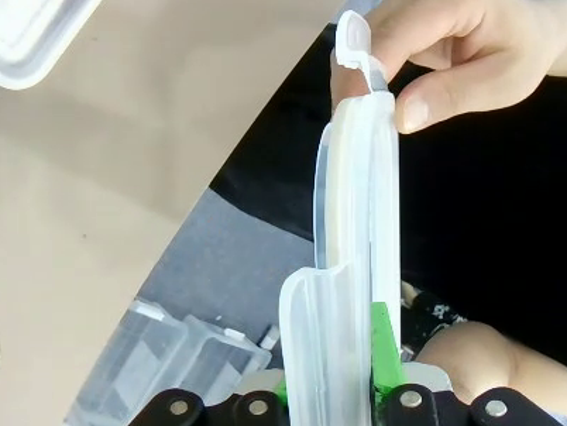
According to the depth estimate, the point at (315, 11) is 57.4 centimeters from the camera.
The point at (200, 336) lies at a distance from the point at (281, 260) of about 44.7 centimeters.
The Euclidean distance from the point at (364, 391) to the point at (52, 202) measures 43.6 centimeters.
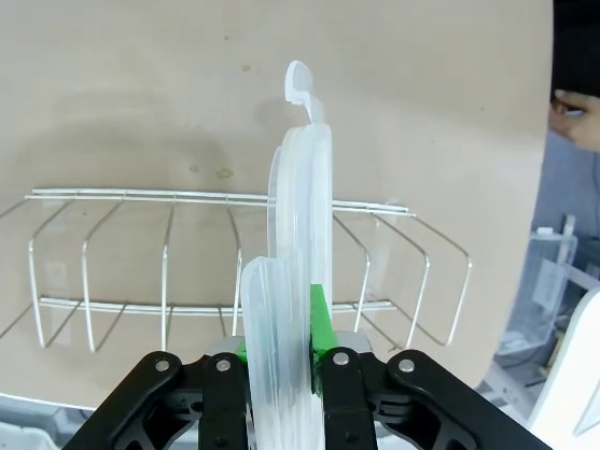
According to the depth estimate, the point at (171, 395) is 9.6 centimeters from the camera.
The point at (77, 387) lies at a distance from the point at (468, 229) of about 39.0 centimeters.
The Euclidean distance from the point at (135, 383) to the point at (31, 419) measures 162.5 centimeters.
